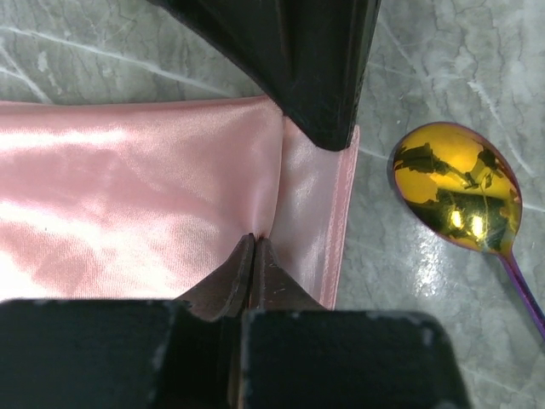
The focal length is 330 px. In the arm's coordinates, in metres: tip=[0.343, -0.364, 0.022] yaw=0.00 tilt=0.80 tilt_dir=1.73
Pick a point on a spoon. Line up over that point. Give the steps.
Spoon: pixel (455, 181)
Going straight down, the gripper lands at: (259, 244)
Error right in the picture ~ 0.078 m
Error up in the picture ~ 0.030 m
Picture right, in the arm's axes = (cos(yaw), sin(yaw)) = (cos(0.00), sin(0.00)) = (1.000, 0.000)
Picture up, in the arm's axes = (-sin(yaw), cos(yaw)) = (0.000, 1.000)
Move = error right * picture right + error up * picture up = 0.078 * (1.000, 0.000) + 0.030 * (0.000, 1.000) = (0.078, 0.030) m
Goal = tip + move = (0.343, -0.364) + (0.078, 0.030) = (0.421, -0.334) m
Length of the move = sqrt(0.078**2 + 0.030**2) = 0.084 m
Lined up before moving (within 0.02 m)? 0.084 >= 0.02, so no
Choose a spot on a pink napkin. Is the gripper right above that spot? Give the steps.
Pink napkin: pixel (128, 199)
Going straight down, the gripper lands at: (259, 244)
Error right in the picture ~ -0.063 m
Error up in the picture ~ 0.019 m
Picture right, in the arm's axes = (cos(yaw), sin(yaw)) = (cos(0.00), sin(0.00)) = (1.000, 0.000)
Picture up, in the arm's axes = (-sin(yaw), cos(yaw)) = (0.000, 1.000)
Move = error right * picture right + error up * picture up = -0.063 * (1.000, 0.000) + 0.019 * (0.000, 1.000) = (-0.063, 0.019) m
Goal = tip + move = (0.343, -0.364) + (-0.063, 0.019) = (0.280, -0.345) m
Length of the move = sqrt((-0.063)**2 + 0.019**2) = 0.066 m
Lined up (within 0.02 m)? 0.066 >= 0.02, so no
